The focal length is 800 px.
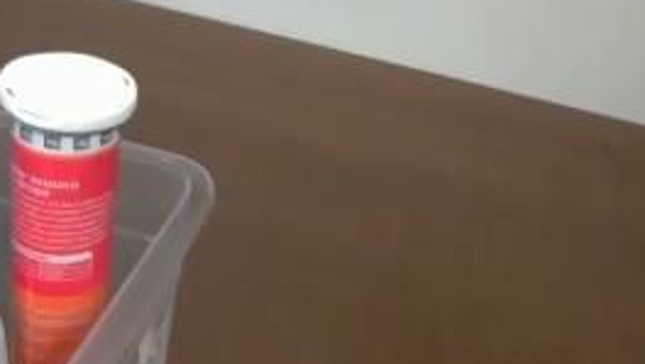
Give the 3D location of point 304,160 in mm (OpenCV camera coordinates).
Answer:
(-9, -13, 481)

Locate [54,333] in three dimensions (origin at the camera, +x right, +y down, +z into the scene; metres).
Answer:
(-0.078, 0.045, 0.250)

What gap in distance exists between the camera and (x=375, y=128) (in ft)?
1.733

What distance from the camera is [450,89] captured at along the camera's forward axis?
0.602 m

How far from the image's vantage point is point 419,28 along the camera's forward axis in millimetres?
608

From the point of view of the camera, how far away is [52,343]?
0.252 metres

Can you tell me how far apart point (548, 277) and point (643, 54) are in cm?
25.3

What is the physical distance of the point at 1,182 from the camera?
29.3cm

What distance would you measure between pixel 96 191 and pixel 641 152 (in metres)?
0.449

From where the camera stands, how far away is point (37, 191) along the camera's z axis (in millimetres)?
224

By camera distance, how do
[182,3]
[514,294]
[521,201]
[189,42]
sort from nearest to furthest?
[514,294] → [521,201] → [189,42] → [182,3]

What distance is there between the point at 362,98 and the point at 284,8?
0.112m

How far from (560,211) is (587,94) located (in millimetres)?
167

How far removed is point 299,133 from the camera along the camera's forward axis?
0.509 metres

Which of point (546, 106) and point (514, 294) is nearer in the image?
point (514, 294)

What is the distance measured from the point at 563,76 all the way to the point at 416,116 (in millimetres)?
134

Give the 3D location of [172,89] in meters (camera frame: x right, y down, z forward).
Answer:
(-0.095, -0.061, 0.531)

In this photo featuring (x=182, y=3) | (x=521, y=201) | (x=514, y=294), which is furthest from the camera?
(x=182, y=3)

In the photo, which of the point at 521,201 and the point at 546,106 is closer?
the point at 521,201

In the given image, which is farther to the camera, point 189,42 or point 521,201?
point 189,42

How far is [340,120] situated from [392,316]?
0.623 feet

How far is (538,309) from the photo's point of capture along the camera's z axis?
1.291 ft

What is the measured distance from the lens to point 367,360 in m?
0.347
